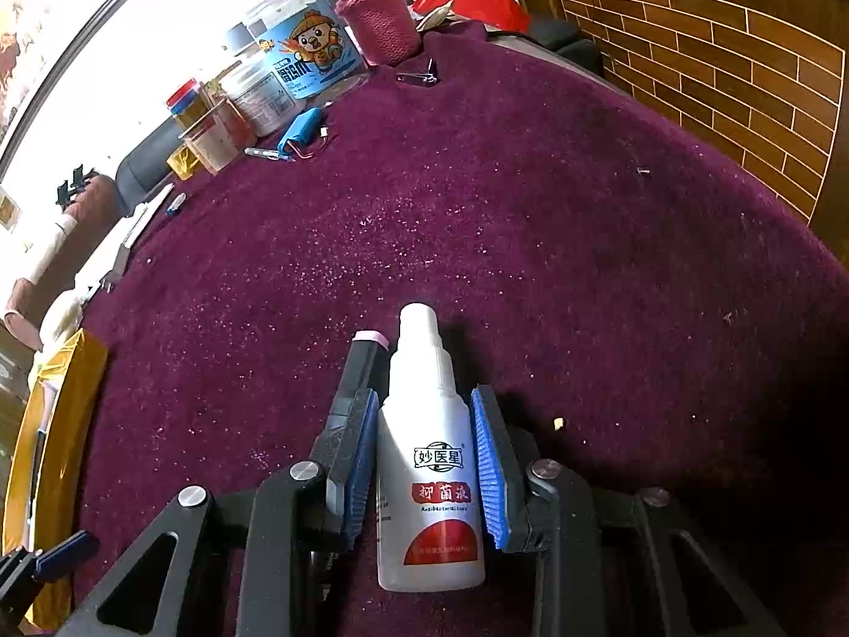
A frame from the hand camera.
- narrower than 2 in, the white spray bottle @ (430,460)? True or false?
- True.
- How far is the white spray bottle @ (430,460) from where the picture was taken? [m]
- 0.093 m.
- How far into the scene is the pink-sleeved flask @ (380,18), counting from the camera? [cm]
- 34.5 cm.
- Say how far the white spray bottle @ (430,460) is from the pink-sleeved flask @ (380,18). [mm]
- 457 mm.
